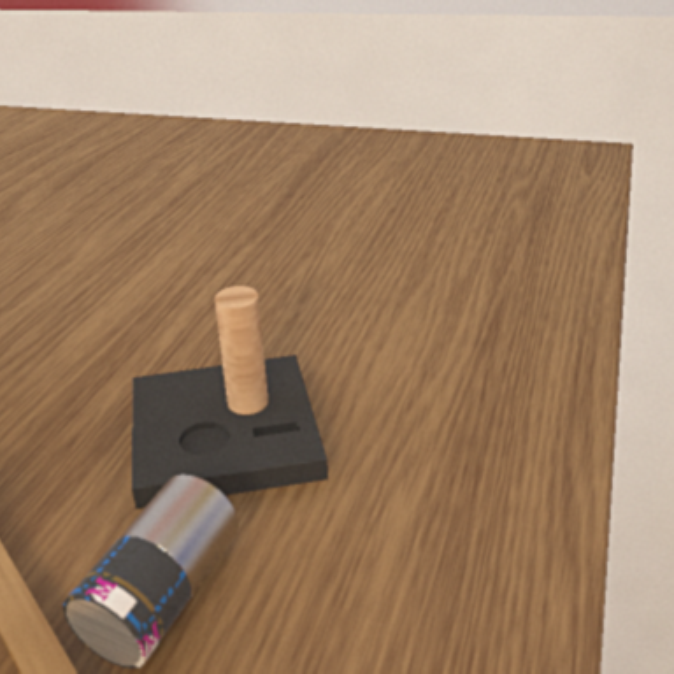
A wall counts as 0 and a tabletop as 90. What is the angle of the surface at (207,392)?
90 degrees

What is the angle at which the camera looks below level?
33 degrees

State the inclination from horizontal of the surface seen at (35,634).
0 degrees

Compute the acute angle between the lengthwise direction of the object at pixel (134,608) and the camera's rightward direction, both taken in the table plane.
66 degrees

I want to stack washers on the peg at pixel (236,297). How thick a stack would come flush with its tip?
56 millimeters

